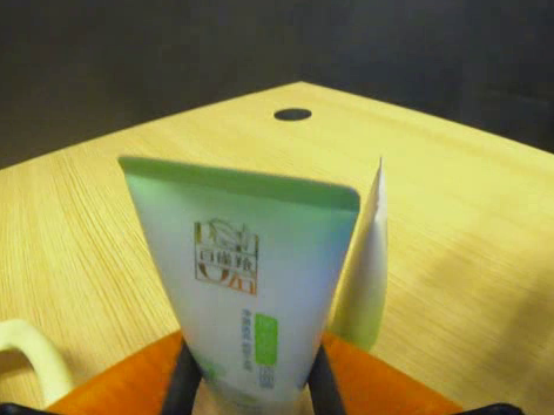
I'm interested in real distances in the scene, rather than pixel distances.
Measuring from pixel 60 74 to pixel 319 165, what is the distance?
35.8cm

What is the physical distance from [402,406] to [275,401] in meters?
0.05

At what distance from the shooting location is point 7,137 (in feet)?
1.31

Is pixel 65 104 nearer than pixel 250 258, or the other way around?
pixel 250 258

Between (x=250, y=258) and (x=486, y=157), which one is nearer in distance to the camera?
(x=250, y=258)

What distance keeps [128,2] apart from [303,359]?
1.667 ft

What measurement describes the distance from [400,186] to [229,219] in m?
0.30

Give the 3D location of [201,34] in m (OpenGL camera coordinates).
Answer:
(-0.112, 0.295, -0.501)

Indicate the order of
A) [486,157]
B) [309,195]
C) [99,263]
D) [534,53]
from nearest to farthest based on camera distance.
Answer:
[309,195] < [99,263] < [486,157] < [534,53]

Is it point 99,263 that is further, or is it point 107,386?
point 99,263

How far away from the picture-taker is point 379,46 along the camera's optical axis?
2.292 ft

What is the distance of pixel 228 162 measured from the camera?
1.350 feet

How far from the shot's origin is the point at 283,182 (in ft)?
0.24

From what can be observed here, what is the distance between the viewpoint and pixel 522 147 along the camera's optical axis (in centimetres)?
40.3

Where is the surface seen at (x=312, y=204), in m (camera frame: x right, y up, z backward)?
(0.007, 0.001, -0.073)

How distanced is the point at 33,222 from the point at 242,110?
36.0cm

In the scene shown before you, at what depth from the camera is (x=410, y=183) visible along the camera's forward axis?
0.35 meters

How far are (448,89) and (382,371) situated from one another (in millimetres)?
863

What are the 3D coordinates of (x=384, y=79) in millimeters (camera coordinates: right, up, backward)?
(240, 314, -754)

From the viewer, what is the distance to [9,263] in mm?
265

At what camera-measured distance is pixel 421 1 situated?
2.171 ft

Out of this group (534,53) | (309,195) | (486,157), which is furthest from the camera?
(534,53)

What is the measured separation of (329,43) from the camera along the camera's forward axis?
65.7 cm
